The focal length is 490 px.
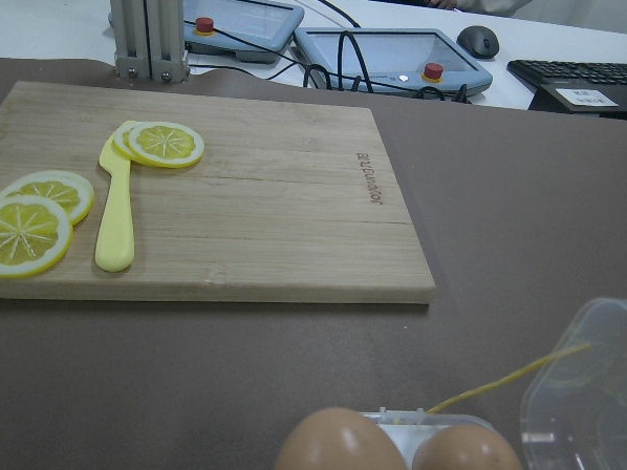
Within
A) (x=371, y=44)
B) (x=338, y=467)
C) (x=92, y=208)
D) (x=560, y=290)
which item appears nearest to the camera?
(x=338, y=467)

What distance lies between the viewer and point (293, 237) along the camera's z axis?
1.097ft

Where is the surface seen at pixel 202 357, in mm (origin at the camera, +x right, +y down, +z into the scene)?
(-63, 69, 275)

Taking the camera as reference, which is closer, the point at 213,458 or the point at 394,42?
the point at 213,458

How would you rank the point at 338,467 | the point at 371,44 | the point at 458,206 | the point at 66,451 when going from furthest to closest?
the point at 371,44
the point at 458,206
the point at 66,451
the point at 338,467

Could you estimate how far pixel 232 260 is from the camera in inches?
12.24

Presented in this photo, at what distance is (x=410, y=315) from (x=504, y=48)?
897 mm

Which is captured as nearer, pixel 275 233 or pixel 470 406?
pixel 470 406

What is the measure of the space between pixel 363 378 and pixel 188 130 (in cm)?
24.4

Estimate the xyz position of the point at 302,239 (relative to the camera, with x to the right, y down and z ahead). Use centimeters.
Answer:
(-0.8, 0.3, 33.5)

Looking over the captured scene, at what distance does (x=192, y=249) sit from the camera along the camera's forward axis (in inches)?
12.33

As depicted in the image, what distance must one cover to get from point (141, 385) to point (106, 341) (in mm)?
36

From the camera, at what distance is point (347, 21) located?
1.00m

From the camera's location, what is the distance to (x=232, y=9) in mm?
896

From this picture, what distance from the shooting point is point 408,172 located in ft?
1.45

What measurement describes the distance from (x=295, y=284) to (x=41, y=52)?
67.3 centimetres

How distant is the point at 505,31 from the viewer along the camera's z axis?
3.637 feet

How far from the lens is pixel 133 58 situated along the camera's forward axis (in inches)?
18.79

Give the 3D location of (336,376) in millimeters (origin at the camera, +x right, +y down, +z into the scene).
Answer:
(13, 81, 278)

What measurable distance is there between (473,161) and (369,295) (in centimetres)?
22.7

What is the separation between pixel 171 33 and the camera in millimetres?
464

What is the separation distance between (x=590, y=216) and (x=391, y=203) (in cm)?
19.3

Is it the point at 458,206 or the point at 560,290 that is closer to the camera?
the point at 560,290
